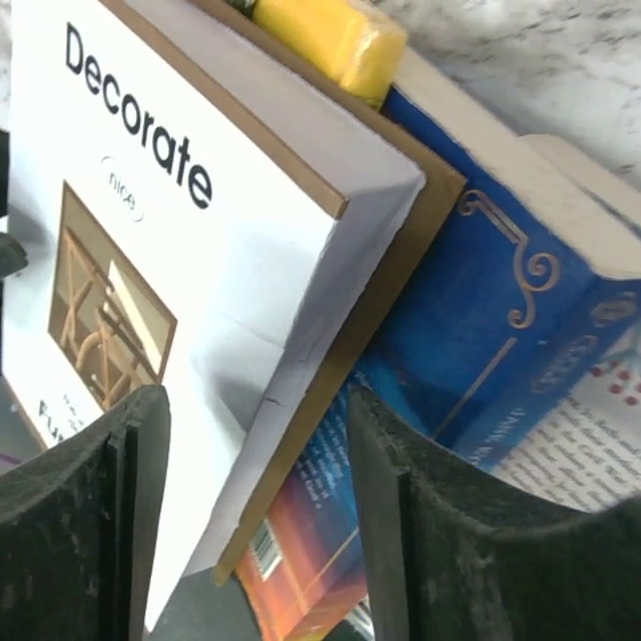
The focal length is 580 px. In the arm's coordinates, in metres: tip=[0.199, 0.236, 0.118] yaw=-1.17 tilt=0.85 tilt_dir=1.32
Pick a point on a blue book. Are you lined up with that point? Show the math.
Blue book: at (538, 277)
Where the gripper would land if it went straight down: (256, 397)
Gap right in the image ~ 0.056 m
Gap up in the image ~ 0.038 m
Image right, in the arm's axes = (cos(yaw), sin(yaw)) = (cos(-1.17), sin(-1.17)) = (0.390, -0.921)
Image up, in the arm's axes = (-sin(yaw), cos(yaw)) = (0.921, 0.390)
Move = gap right * image right + gap up * image up = 0.056 * (0.390, -0.921) + 0.038 * (0.921, 0.390) = (0.057, -0.037) m
Target = tip + move = (0.199, 0.236) + (0.057, -0.037) = (0.256, 0.199) m
Length of the move = sqrt(0.057**2 + (-0.037)**2) = 0.068 m
Lined up (within 0.02 m)? 0.068 >= 0.02, so no
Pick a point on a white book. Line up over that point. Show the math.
White book: at (212, 196)
Where the gripper would land if it went straight down: (256, 397)
Gap right in the image ~ -0.014 m
Gap up in the image ~ 0.049 m
Image right, in the arm's axes = (cos(yaw), sin(yaw)) = (cos(-1.17), sin(-1.17)) = (0.390, -0.921)
Image up, in the arm's axes = (-sin(yaw), cos(yaw)) = (0.921, 0.390)
Move = gap right * image right + gap up * image up = -0.014 * (0.390, -0.921) + 0.049 * (0.921, 0.390) = (0.040, 0.032) m
Target = tip + move = (0.199, 0.236) + (0.040, 0.032) = (0.239, 0.268) m
Length of the move = sqrt(0.040**2 + 0.032**2) = 0.051 m
Lined up before moving (within 0.02 m)? 0.051 >= 0.02, so no
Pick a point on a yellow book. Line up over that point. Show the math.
Yellow book: at (338, 32)
Where the gripper would land if it went straight down: (256, 397)
Gap right in the image ~ -0.007 m (measured parallel to the ground, though from here the point appears right of the landing spot)
Gap up in the image ~ 0.087 m
Image right, in the arm's axes = (cos(yaw), sin(yaw)) = (cos(-1.17), sin(-1.17)) = (0.390, -0.921)
Image up, in the arm's axes = (-sin(yaw), cos(yaw)) = (0.921, 0.390)
Move = gap right * image right + gap up * image up = -0.007 * (0.390, -0.921) + 0.087 * (0.921, 0.390) = (0.077, 0.040) m
Target = tip + move = (0.199, 0.236) + (0.077, 0.040) = (0.276, 0.276) m
Length of the move = sqrt(0.077**2 + 0.040**2) = 0.087 m
Lined up before moving (within 0.02 m)? 0.087 >= 0.02, so no
